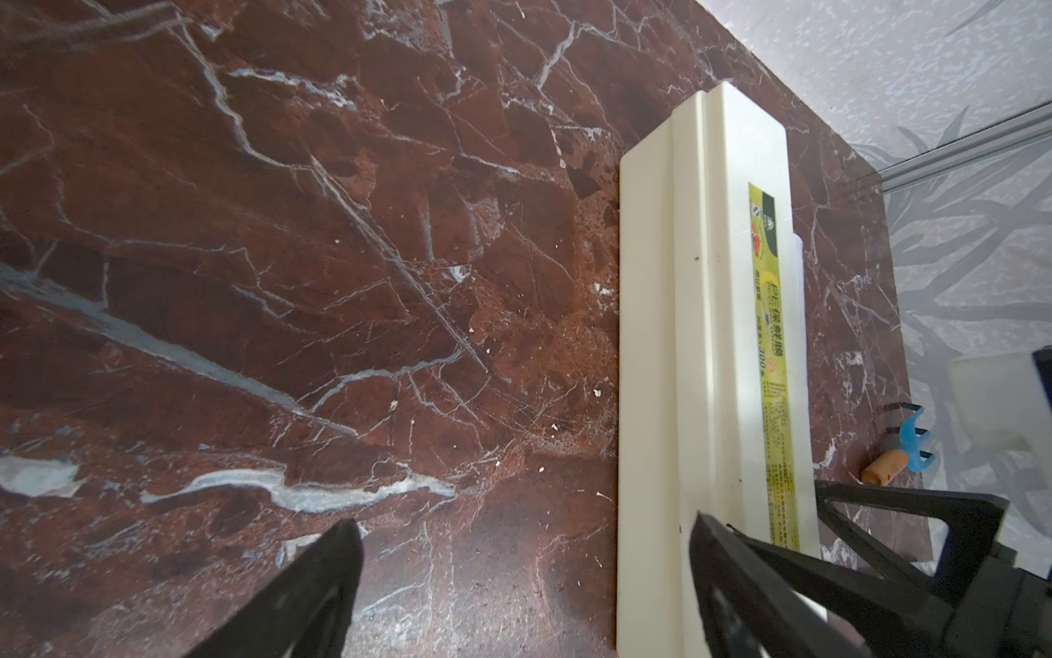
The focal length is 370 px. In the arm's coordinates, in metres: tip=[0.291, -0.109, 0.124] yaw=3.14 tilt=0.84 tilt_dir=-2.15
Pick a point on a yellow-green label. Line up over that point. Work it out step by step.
Yellow-green label: pixel (761, 202)
Going straight down, the gripper lands at: (409, 473)
Error right in the image ≈ 0.187 m
Error up in the image ≈ 0.150 m
Image right, in the arm's axes = (cos(yaw), sin(yaw)) = (cos(3.14), sin(3.14)) = (-1.000, 0.002)
Image up, in the arm's axes = (-sin(yaw), cos(yaw)) = (-0.002, -1.000)
Move = error right * image right + error up * image up = 0.187 * (-1.000, 0.002) + 0.150 * (-0.002, -1.000) = (-0.187, -0.150) m
Target = tip + move = (0.291, -0.109) + (-0.187, -0.150) = (0.104, -0.259) m
Length of the move = sqrt((-0.187)^2 + (-0.150)^2) = 0.240 m
Lined up to begin with (within 0.02 m)? 0.240 >= 0.02, so no
